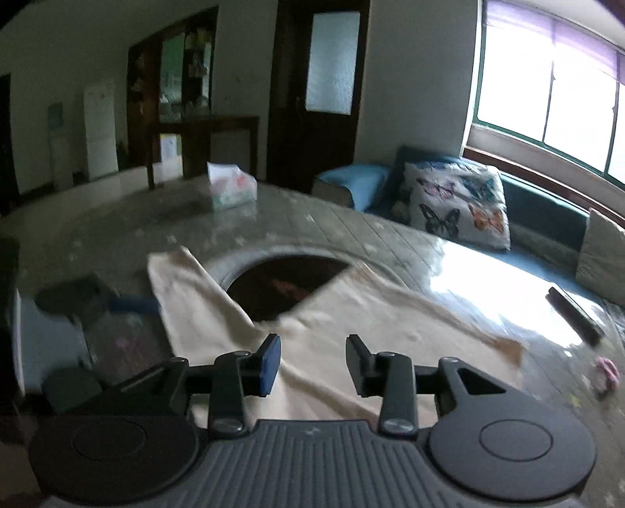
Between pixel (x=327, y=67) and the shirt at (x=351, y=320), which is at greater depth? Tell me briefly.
Pixel (x=327, y=67) sits farther back.
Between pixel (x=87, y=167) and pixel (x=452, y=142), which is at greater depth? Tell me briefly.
Pixel (x=87, y=167) sits farther back.
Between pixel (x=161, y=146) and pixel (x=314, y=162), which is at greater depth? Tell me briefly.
Pixel (x=161, y=146) sits farther back.
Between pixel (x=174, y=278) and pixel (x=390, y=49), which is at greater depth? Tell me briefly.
Pixel (x=390, y=49) sits farther back.
